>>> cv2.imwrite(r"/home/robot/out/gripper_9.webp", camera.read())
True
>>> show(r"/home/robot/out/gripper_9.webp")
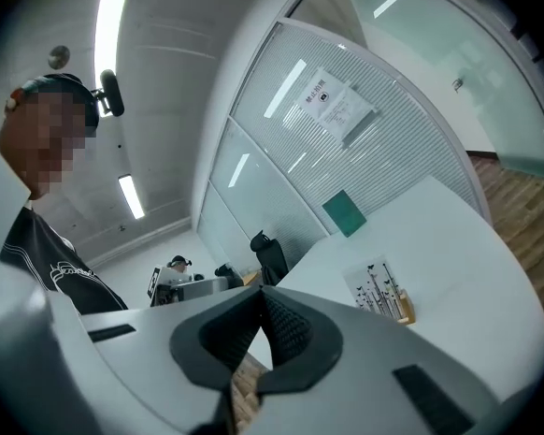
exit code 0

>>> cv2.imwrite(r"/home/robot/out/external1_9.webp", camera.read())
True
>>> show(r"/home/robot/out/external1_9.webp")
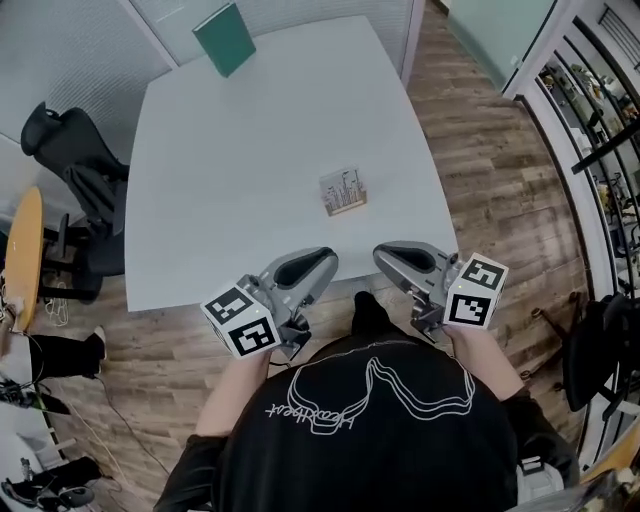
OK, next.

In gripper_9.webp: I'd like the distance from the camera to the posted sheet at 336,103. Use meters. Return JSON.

{"value_m": 0.7}

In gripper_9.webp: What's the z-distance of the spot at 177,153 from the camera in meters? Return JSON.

{"value_m": 2.6}

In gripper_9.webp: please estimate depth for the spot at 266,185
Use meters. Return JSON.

{"value_m": 1.5}

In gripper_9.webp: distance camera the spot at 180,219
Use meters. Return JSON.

{"value_m": 3.6}

